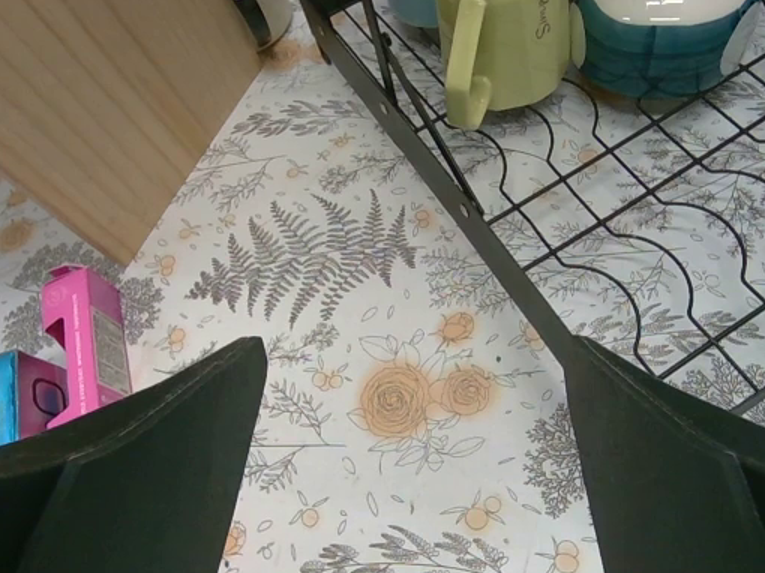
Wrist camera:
Which direction, right or left, would a camera pan that heads toward the bowl at (665,12)?
Answer:
right
Say the pink carton at (81,312) is blown rightward. Does it drift toward the middle or the edge of the image?
Answer:
the middle
